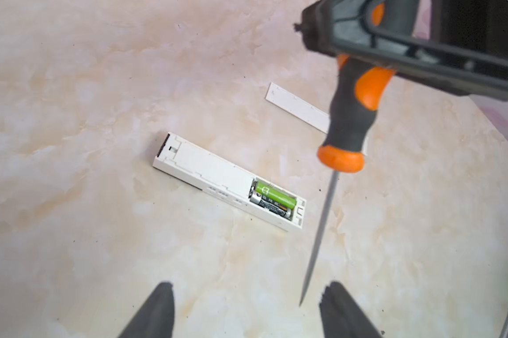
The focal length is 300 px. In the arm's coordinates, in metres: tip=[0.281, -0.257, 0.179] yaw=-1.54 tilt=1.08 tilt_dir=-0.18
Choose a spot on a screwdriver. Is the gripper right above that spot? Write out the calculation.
Screwdriver: at (348, 115)
Going straight down, the gripper lands at: (164, 322)
Gap right in the picture ≈ 0.034 m
Gap up in the picture ≈ 0.058 m
Picture right, in the arm's axes = (cos(yaw), sin(yaw)) = (cos(-1.54), sin(-1.54)) = (0.031, -1.000)
Picture up, in the arm's axes = (-sin(yaw), cos(yaw)) = (1.000, 0.031)
Move = gap right * picture right + gap up * picture up = 0.034 * (0.031, -1.000) + 0.058 * (1.000, 0.031) = (0.059, -0.032) m
New position = tip + move = (0.281, -0.257) + (0.059, -0.032) = (0.340, -0.289) m
Distance to move = sqrt(0.059^2 + (-0.032)^2) = 0.067 m
Lined up (within 0.02 m)? 0.067 >= 0.02, so no
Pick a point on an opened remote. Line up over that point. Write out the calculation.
Opened remote: at (202, 166)
Going straight down, the gripper lands at: (164, 322)
Gap right in the picture ≈ 0.014 m
Gap up in the picture ≈ 0.115 m
Picture right, in the arm's axes = (cos(yaw), sin(yaw)) = (cos(-1.54), sin(-1.54)) = (0.031, -1.000)
Picture up, in the arm's axes = (-sin(yaw), cos(yaw)) = (1.000, 0.031)
Move = gap right * picture right + gap up * picture up = 0.014 * (0.031, -1.000) + 0.115 * (1.000, 0.031) = (0.115, -0.010) m
New position = tip + move = (0.281, -0.257) + (0.115, -0.010) = (0.396, -0.267) m
Distance to move = sqrt(0.115^2 + (-0.010)^2) = 0.115 m
Lined up before the move (within 0.02 m)? 0.115 >= 0.02, so no
